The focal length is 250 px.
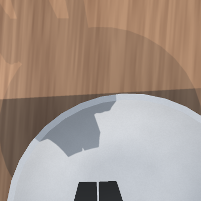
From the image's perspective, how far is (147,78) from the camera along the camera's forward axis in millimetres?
149

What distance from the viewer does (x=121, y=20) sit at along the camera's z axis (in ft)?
0.49

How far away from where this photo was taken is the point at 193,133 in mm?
127

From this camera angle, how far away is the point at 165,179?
0.14m

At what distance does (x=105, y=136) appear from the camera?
141 millimetres

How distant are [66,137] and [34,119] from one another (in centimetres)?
2.9

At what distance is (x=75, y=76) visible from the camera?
149 mm

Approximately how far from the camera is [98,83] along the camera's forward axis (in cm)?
14.9

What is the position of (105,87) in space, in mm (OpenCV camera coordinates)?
(3, -7, 149)

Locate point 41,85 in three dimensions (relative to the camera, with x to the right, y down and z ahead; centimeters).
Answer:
(-3.6, -0.9, 14.9)

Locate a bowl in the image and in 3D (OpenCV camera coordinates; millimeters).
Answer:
(143, 159), at (25, 34, 144)

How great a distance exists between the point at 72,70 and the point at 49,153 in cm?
5.1

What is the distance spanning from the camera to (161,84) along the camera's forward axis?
5.85 inches
